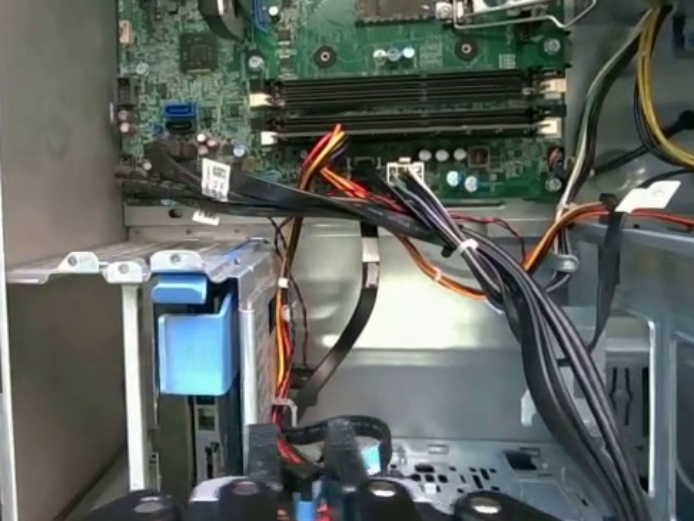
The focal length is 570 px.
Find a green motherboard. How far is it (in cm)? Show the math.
Location: (328, 33)
Endpoints: (119, 31), (563, 31)
Size in the image = 563 − 119 = 444 px
Actual size ≈ 24.1 cm
Depth = focal length × actual size ÷ size in the image = 570 × 24.1 ÷ 444 = 30.9 cm
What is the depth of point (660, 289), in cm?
20.8
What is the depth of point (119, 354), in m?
0.334
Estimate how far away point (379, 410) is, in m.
0.334
